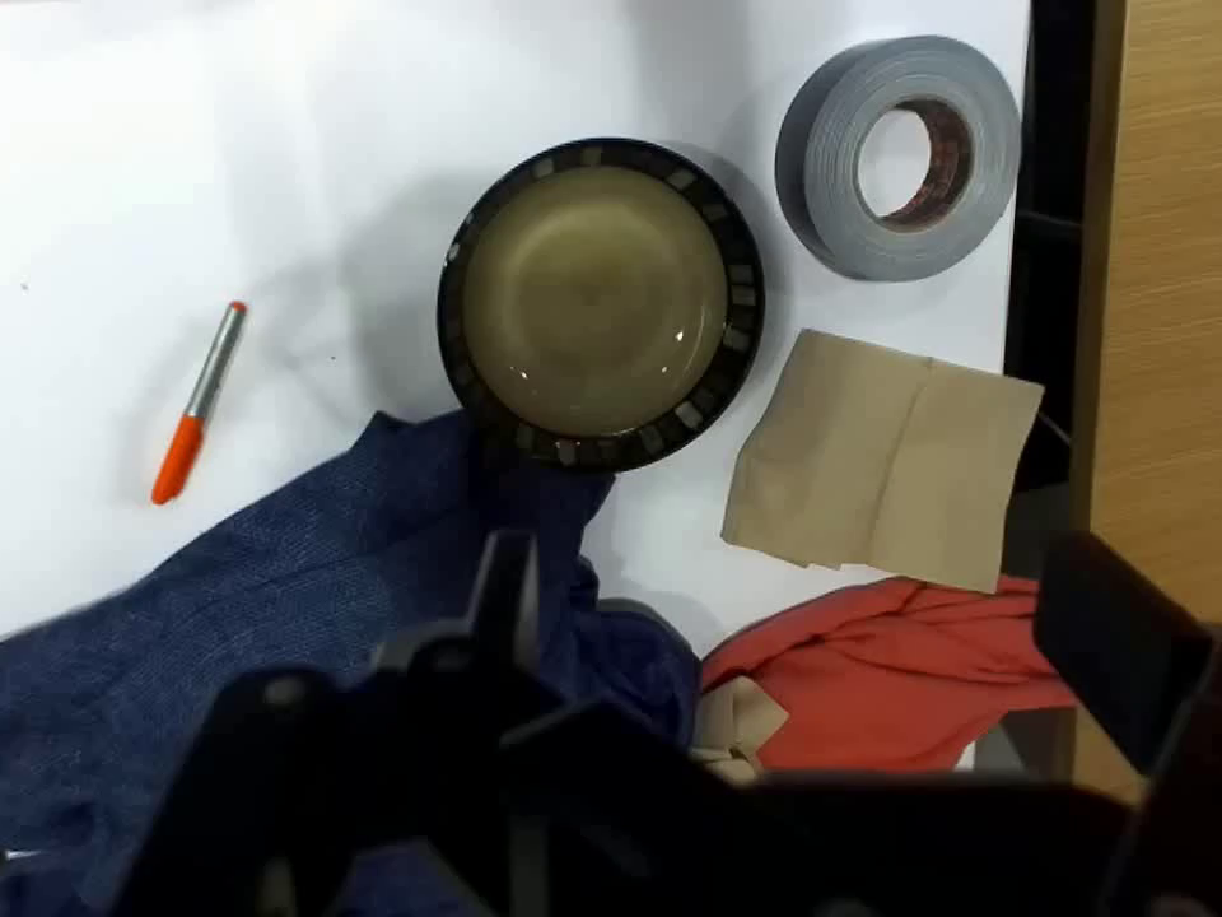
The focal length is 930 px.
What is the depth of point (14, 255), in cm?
52.0
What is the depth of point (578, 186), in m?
0.565
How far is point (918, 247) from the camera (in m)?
0.612
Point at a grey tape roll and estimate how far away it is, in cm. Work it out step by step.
Location: (983, 102)
Opposite edges: (775, 158), (1020, 158)
Size in the image = 1020 − 775 = 245 px
Actual size ≈ 15.7 cm
Depth = focal length × actual size / size in the image = 930 × 15.7 / 245 = 59.6 cm
